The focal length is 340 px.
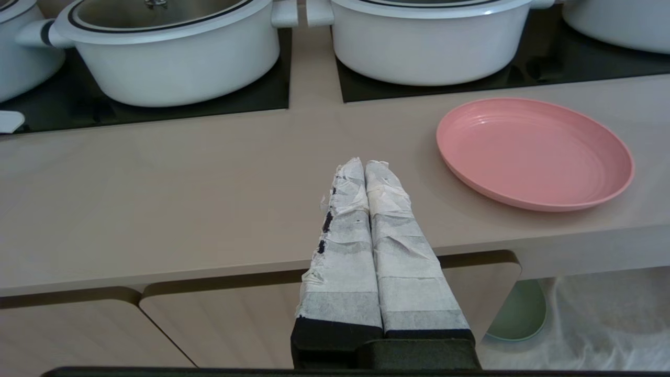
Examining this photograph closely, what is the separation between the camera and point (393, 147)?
0.426 meters

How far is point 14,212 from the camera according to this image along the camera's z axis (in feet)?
1.278

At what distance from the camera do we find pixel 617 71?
52.7 centimetres

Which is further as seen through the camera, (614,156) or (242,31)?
(242,31)

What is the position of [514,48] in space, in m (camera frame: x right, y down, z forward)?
(0.278, -0.225, 0.526)

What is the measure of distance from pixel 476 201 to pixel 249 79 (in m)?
0.396

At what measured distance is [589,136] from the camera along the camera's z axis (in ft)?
1.289

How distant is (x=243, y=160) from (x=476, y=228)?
11.06 inches

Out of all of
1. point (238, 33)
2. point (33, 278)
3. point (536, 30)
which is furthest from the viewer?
point (536, 30)

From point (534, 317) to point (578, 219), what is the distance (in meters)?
0.430

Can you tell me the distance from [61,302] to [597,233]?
528 mm

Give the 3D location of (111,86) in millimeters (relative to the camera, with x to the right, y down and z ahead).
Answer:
(-338, -161, 509)

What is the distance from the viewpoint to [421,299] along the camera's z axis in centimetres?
8.0

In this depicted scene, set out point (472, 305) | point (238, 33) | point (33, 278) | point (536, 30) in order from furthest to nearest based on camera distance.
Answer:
point (536, 30) > point (238, 33) > point (472, 305) > point (33, 278)

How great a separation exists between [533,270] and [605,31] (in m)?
0.476

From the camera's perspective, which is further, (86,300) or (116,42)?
(116,42)

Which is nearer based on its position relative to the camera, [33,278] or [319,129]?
[33,278]

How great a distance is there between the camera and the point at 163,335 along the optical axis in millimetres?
393

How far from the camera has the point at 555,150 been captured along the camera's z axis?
39.5cm

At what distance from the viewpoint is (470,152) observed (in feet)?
1.318

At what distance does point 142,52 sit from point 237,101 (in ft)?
0.460

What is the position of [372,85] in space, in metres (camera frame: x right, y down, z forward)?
(0.059, -0.174, 0.548)

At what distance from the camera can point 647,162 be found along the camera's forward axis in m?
0.378
